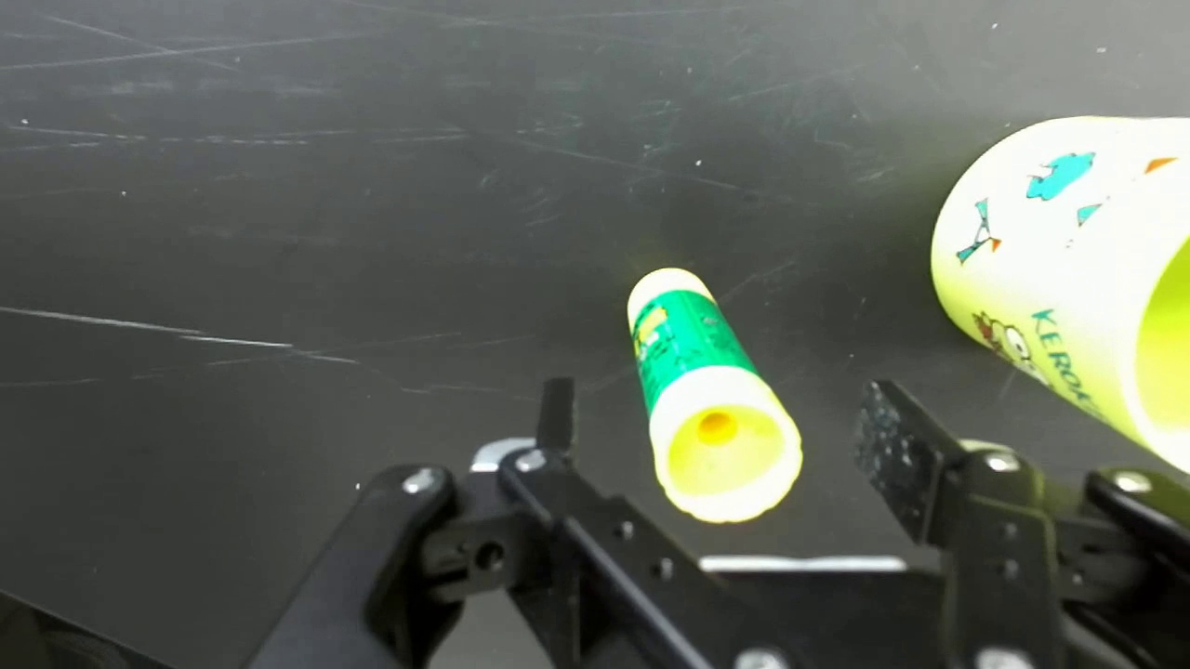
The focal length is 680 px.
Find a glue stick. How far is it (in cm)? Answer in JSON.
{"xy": [725, 438], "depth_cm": 15.6}
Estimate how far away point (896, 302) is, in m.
0.253
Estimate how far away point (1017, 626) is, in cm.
7.4
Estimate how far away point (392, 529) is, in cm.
10.1
